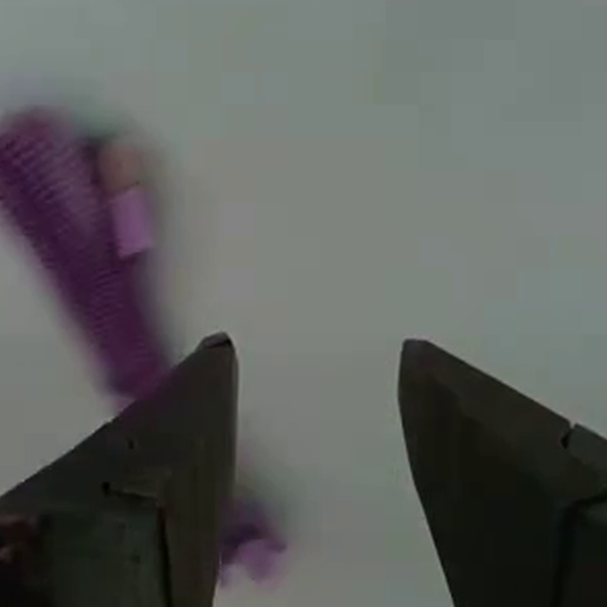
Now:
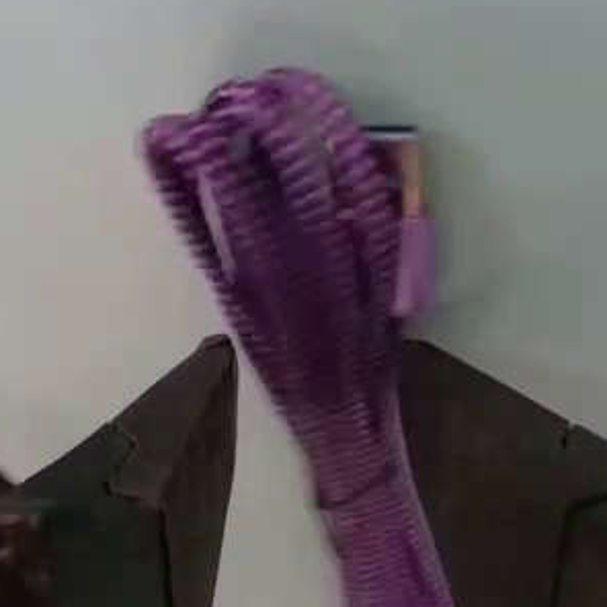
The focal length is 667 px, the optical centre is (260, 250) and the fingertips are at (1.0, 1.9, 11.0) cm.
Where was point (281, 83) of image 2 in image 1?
[40, 115]
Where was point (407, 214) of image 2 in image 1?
[114, 191]
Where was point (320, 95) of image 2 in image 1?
[64, 122]
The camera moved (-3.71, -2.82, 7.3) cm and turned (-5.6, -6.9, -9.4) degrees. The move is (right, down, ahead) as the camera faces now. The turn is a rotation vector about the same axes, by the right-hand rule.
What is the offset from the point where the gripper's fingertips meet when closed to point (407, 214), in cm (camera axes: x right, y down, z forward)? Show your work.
In image 1: (114, 191)
Lens distortion: small
Without the rotation = (114, 191) rotated by (5.6, 6.9, 9.4) degrees = (211, 110)
Disparity in x = 211 − 407 = -196 px
Pixels from centre = 211 − 260 = -49 px
Depth = (focal length × move right − pixels from centre × move ahead) / disparity = (667 × (-3.71) − (-49) × 7.3) / (-196) = (-2474.57 − (-357.7)) / (-196) = -2116.87 / (-196) = 10.8 cm
Right of the camera = (x − centre x) × depth / focal length = (407 − 260) × 10.8 / 667 = 2.4 cm
Down from the camera = (y − centre y) × depth / focal length = (214 − 250) × 10.8 / 667 = -0.6 cm
Offset = (right, down, depth) − fingertips = (2.4, -0.6, 10.8) − (1.0, 1.9, 11.0) = (1.4, -2.5, -0.2) cm
Between the fingers? no
